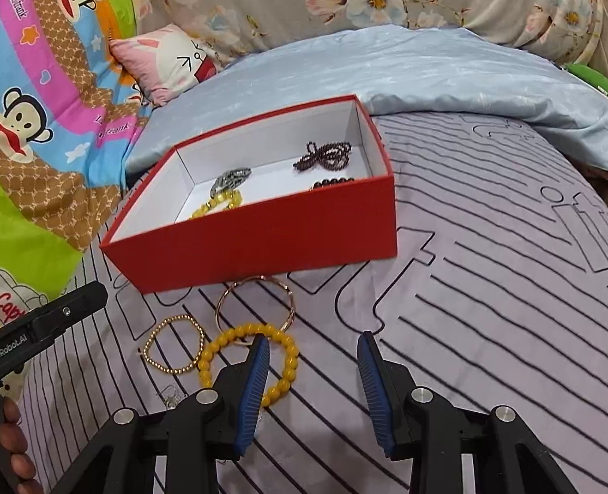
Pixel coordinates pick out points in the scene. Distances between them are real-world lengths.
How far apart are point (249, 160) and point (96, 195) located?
1.194ft

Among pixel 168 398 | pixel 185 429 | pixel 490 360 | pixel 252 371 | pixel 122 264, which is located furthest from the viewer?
pixel 122 264

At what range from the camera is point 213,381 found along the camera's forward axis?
16.3 cm

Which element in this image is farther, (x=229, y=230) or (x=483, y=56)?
(x=483, y=56)

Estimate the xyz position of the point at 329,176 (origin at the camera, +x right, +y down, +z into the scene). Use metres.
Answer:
(0.026, -0.072, 0.285)

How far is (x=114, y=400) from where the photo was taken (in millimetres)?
167

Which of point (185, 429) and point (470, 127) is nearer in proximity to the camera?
point (185, 429)

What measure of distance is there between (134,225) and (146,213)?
0.080 feet

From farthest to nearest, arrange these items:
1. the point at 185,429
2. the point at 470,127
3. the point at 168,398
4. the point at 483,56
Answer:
the point at 483,56, the point at 470,127, the point at 168,398, the point at 185,429

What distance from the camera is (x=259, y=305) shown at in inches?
7.73

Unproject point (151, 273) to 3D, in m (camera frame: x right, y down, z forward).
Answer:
(-0.127, 0.019, 0.213)

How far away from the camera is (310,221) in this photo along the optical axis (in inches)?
6.80

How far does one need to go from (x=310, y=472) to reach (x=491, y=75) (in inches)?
24.85

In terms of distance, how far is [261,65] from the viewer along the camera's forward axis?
0.797 metres

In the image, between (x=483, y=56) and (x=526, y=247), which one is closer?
(x=526, y=247)

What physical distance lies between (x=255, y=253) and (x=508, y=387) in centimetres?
18.0

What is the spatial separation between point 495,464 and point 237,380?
0.082 meters

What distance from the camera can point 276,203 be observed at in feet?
0.533

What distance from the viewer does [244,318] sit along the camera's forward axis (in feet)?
0.632

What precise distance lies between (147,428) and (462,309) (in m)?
0.170

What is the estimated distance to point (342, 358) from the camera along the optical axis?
0.155 meters

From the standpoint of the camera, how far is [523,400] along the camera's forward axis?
0.338 feet

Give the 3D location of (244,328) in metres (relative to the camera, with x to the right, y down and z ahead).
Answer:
(-0.040, 0.054, 0.181)
